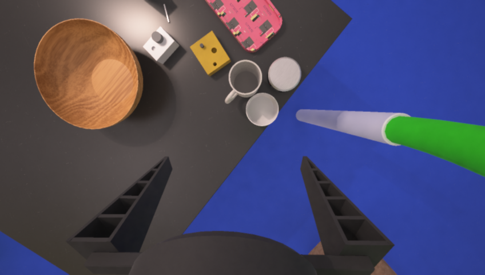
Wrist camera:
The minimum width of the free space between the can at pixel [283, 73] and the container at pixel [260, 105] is 0.02 metres.
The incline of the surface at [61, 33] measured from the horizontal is 75°.
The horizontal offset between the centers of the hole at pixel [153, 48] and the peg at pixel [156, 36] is 0.03 metres.
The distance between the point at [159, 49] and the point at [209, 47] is 0.13 metres.
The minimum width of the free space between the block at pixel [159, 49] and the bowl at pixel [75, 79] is 0.03 metres.
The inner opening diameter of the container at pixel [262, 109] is 0.08 metres.
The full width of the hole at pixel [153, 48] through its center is 0.01 metres.
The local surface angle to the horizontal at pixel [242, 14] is 0°.
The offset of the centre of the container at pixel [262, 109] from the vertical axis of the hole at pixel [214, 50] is 0.20 metres.
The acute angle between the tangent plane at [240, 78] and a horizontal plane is 0°.
